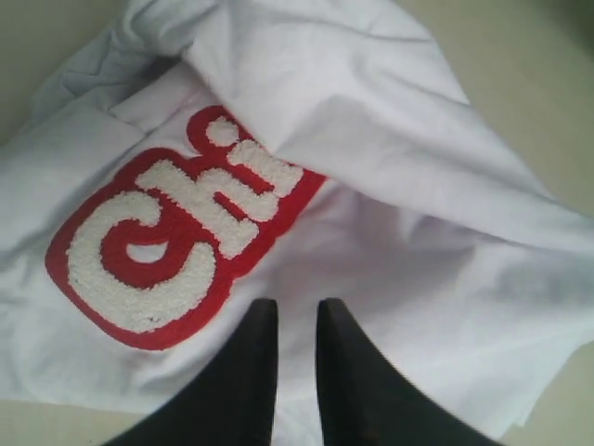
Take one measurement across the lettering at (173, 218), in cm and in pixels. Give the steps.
Actual span ≈ 8.3 cm
Edge pixels: (118, 171), (240, 277)
Span in the image = √((240 - 118)² + (277 - 171)²) = 162 px
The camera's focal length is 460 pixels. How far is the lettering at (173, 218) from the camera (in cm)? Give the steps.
Distance from the camera = focal length × actual span / span in the image = 460 × 8.3 / 162 = 23.6 cm
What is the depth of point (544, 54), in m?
0.31
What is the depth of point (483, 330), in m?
0.20
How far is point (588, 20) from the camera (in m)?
0.32
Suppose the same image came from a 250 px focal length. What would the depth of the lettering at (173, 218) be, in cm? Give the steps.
Distance from the camera = focal length × actual span / span in the image = 250 × 8.3 / 162 = 12.8 cm
